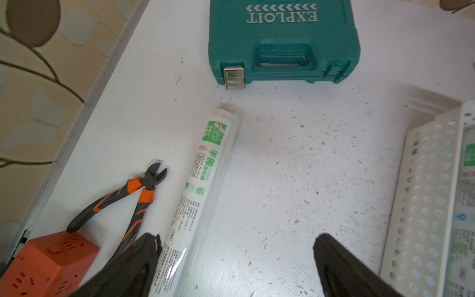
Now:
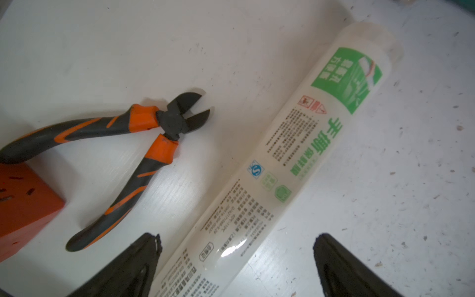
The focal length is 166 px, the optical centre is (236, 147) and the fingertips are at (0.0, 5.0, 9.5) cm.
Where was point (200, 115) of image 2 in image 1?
[162, 172]
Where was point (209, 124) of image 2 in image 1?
[168, 175]
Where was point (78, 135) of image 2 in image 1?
[104, 204]
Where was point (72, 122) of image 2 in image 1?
[100, 198]
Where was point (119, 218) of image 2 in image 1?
[130, 241]
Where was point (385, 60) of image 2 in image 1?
[225, 120]
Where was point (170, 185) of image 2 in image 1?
[155, 216]
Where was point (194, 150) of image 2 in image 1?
[164, 192]
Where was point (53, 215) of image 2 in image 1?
[94, 256]
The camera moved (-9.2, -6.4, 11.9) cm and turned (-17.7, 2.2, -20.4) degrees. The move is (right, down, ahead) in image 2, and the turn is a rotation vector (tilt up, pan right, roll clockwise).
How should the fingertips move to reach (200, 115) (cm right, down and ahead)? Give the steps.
Same point in image 1: (162, 172)
Lens distortion: small
With the camera's turn undone = (162, 172) rotated by (17.7, -2.2, 20.4) degrees = (157, 91)
Parallax in x = 157 − 200 = -43 px
Pixels from centre = 157 − 236 = -79 px
Depth = (focal length × move right − pixels from centre × move ahead) / parallax = (166 × (-9.2) − (-79) × 11.9) / (-43) = (-1527.2 − (-940.1)) / (-43) = -587.1 / (-43) = 13.7 cm
Right of the camera = (x − centre x) × depth / focal length = (200 − 236) × 13.7 / 166 = -3.0 cm
Down from the camera = (y − centre y) × depth / focal length = (115 − 147) × 13.7 / 166 = -2.6 cm
Offset = (right, down, depth) − fingertips = (-3.0, -2.6, 13.7) − (0.0, 5.0, 9.5) = (-3.0, -7.6, 4.2) cm
Is that point where the fingertips would close? no
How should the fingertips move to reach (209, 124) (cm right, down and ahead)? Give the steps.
Same point in image 1: (168, 175)
Lens distortion: small
With the camera's turn undone = (168, 175) rotated by (17.7, -2.2, 20.4) degrees = (163, 97)
Parallax in x = 163 − 209 = -46 px
Pixels from centre = 163 − 236 = -73 px
Depth = (focal length × move right − pixels from centre × move ahead) / parallax = (166 × (-9.2) − (-73) × 11.9) / (-46) = (-1527.2 − (-868.7)) / (-46) = -658.5 / (-46) = 14.3 cm
Right of the camera = (x − centre x) × depth / focal length = (209 − 236) × 14.3 / 166 = -2.3 cm
Down from the camera = (y − centre y) × depth / focal length = (124 − 147) × 14.3 / 166 = -2.0 cm
Offset = (right, down, depth) − fingertips = (-2.3, -2.0, 14.3) − (0.0, 5.0, 9.5) = (-2.3, -7.0, 4.8) cm
Is that point where the fingertips would close? no
